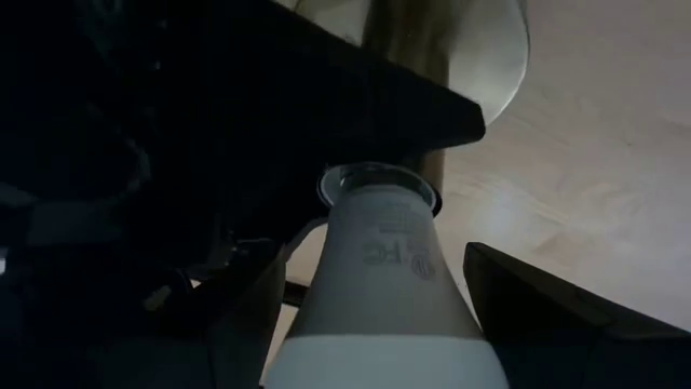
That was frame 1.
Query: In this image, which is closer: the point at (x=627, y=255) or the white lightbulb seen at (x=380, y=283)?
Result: The white lightbulb seen at (x=380, y=283)
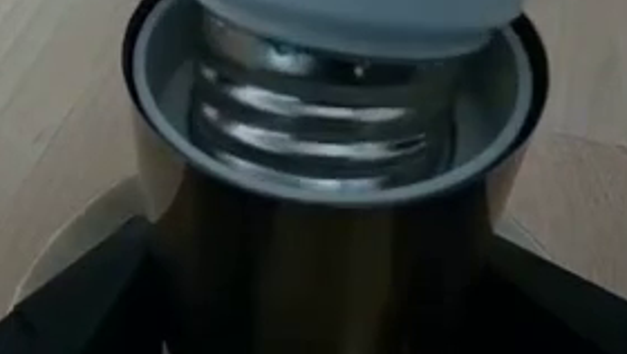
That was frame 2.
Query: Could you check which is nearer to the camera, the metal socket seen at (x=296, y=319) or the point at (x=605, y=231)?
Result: The metal socket seen at (x=296, y=319)
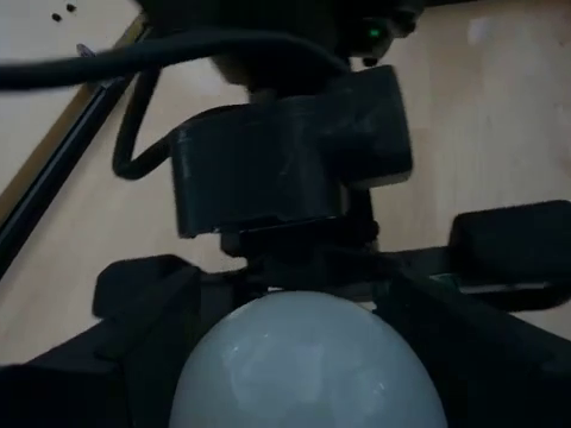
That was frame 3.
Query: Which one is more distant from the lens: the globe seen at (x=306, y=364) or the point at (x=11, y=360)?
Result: The point at (x=11, y=360)
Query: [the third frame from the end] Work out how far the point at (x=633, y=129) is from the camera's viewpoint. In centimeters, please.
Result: 16.5 cm
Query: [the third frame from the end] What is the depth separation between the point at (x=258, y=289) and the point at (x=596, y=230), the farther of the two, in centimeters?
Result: 14.0 cm
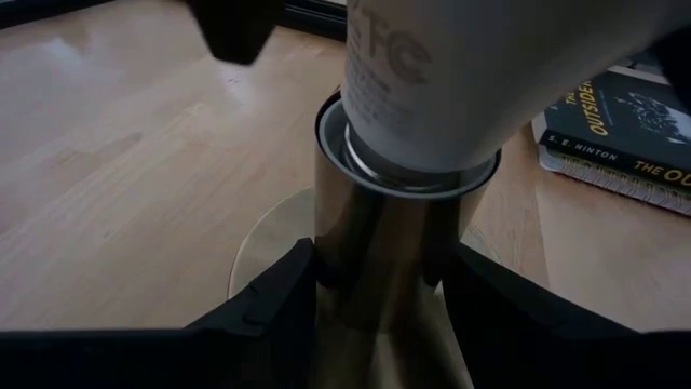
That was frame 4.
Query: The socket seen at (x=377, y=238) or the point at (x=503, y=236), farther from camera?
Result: The point at (x=503, y=236)
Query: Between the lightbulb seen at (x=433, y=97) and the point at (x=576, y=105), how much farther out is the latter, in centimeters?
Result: 24.7 cm
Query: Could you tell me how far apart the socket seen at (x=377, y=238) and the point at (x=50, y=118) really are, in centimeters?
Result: 26.9 cm
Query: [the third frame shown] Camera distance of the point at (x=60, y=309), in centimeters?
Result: 25.2 cm
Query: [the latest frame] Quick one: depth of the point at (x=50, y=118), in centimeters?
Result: 23.6 cm
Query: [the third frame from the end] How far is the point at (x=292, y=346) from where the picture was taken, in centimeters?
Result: 8.1 cm
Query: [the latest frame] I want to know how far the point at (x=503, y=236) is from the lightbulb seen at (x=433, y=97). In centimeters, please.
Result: 18.2 cm
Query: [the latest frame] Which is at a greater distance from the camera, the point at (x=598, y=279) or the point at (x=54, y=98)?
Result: The point at (x=54, y=98)
